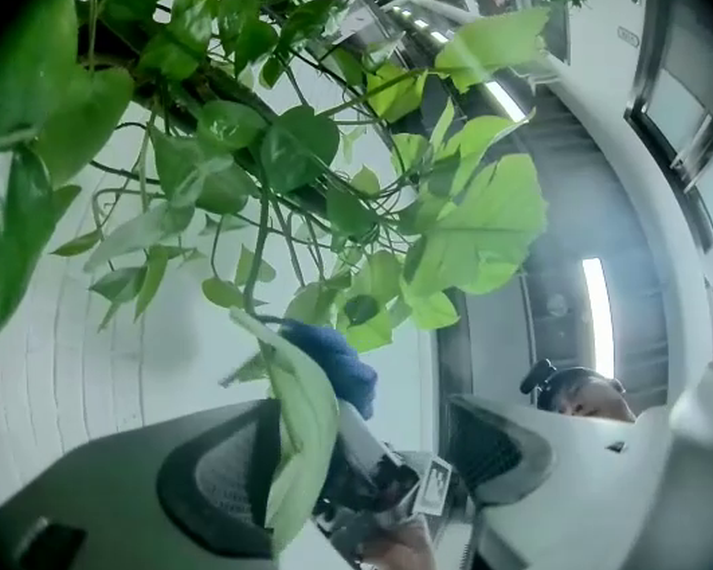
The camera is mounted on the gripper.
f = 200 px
Input: I'd like the distance from the camera to the spot at x=477, y=180.
A) 8.3 cm B) 13.3 cm C) 21.3 cm
Output: C) 21.3 cm
Input: Please tell me the depth of the spot at x=505, y=327 as seen from the camera.
A) 332.9 cm B) 703.5 cm C) 157.5 cm D) 74.5 cm
Output: C) 157.5 cm
Input: distance from camera to the spot at x=296, y=149?
A) 48.1 cm B) 31.7 cm C) 73.1 cm D) 20.9 cm
Output: D) 20.9 cm
Input: How much distance separates the camera from the spot at x=347, y=331?
A) 29.8 cm B) 14.4 cm C) 3.4 cm D) 7.0 cm
Output: A) 29.8 cm
Input: how far away is the spot at x=275, y=137 from the camera in this shot
A) 18.7 cm B) 38.2 cm C) 9.2 cm
Output: A) 18.7 cm
Input: I'd like the distance from the camera to the spot at x=450, y=342.
A) 490.5 cm B) 784.8 cm C) 306.5 cm D) 191.5 cm
Output: D) 191.5 cm
Input: Work out how far the spot at x=261, y=129 is from the camera's viewpoint.
A) 108.6 cm B) 32.0 cm C) 17.4 cm D) 58.9 cm
Output: C) 17.4 cm
